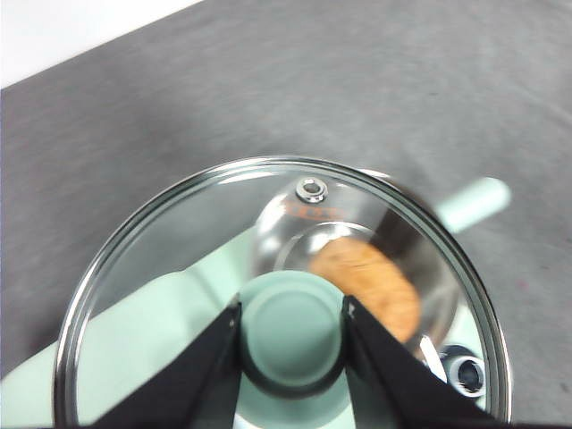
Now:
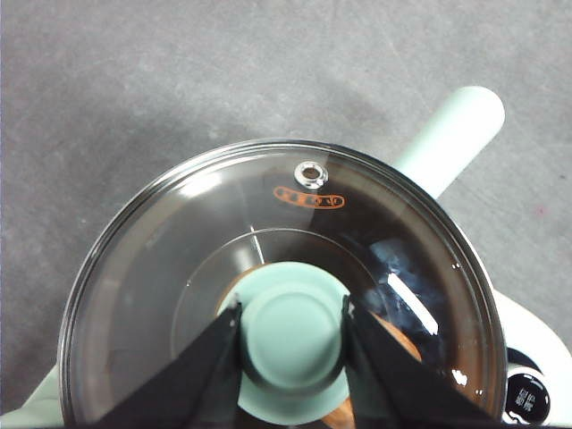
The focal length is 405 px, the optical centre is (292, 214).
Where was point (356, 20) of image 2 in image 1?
[433, 118]
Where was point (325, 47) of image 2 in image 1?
[407, 129]
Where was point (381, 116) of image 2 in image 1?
[431, 186]
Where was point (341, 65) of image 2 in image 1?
[415, 144]
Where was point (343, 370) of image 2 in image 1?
moved
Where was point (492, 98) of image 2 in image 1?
[504, 191]
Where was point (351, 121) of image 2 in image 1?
[410, 182]
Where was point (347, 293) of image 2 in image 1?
moved
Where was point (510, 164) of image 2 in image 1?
[511, 246]
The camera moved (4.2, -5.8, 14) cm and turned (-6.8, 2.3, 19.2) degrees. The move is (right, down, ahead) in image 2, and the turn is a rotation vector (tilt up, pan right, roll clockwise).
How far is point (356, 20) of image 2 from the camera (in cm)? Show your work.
In image 1: (433, 118)
Lens distortion: small
Without the rotation = (433, 118) rotated by (6.8, -2.3, -19.2) degrees = (372, 27)
Parallax in x = 372 − 356 = 16 px
Pixels from centre = 372 − 292 = 80 px
Depth = (focal length × move right − pixels from centre × move ahead) ÷ parallax = (405 × 4.2 − 80 × 14) ÷ 16 = (1701 − 1120) ÷ 16 = 581 ÷ 16 = 36.3 cm
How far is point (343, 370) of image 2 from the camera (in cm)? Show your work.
In image 1: it moved, so can't triangulate
Depth by eye ≈ 11.3 cm
